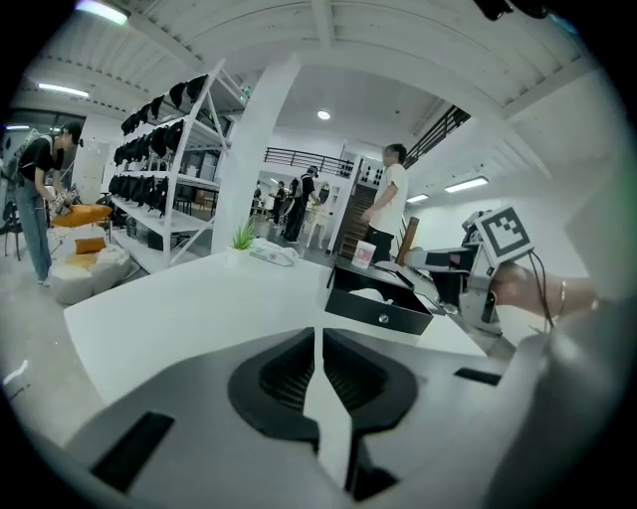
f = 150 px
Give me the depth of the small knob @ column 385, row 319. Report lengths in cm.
Looks like 27.7 cm.
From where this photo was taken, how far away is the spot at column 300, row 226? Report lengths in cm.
Its depth is about 311.1 cm.
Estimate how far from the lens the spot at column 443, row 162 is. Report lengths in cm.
226.9 cm.
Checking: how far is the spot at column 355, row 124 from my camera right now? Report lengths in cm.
Roughly 519.4 cm.
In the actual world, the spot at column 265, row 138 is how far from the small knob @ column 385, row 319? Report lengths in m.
Straight line: 1.654 m.
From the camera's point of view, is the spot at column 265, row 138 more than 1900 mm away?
no
